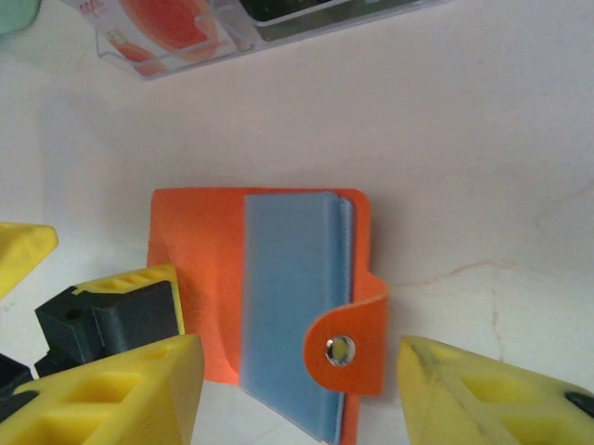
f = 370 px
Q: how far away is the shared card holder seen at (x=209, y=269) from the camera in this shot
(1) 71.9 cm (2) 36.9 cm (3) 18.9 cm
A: (3)
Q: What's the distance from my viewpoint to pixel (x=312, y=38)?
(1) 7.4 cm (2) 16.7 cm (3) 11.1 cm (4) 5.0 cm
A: (2)
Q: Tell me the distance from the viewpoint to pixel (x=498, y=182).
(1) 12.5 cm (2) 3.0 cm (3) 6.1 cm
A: (1)
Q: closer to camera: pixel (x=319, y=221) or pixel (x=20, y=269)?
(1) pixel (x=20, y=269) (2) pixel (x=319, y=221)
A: (2)
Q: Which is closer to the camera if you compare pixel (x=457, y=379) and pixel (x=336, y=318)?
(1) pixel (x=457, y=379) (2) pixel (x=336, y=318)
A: (1)
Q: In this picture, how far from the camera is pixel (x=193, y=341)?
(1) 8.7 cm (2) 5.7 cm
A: (1)
